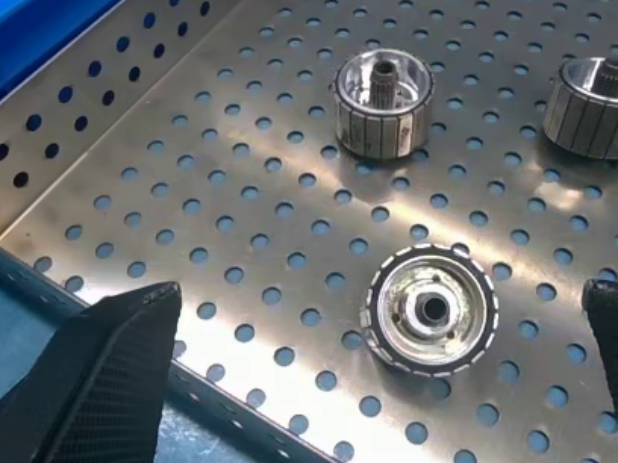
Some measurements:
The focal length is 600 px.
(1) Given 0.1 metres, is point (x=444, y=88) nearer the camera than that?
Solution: No
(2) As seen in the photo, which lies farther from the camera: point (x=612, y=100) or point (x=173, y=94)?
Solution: Point (x=173, y=94)
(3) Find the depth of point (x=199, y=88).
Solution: Approximately 0.263 metres
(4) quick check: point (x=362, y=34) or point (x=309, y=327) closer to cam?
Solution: Point (x=309, y=327)
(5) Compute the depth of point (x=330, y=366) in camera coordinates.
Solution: Approximately 0.193 metres
